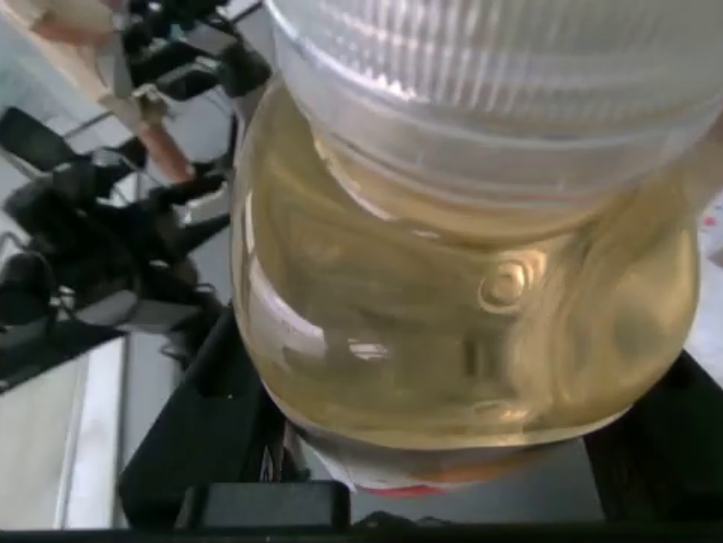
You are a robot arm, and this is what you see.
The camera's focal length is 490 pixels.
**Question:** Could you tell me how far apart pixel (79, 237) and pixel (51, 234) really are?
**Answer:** 2.5 cm.

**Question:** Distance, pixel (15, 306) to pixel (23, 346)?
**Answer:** 5.7 cm.

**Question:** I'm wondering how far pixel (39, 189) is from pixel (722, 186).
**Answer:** 77.6 cm.

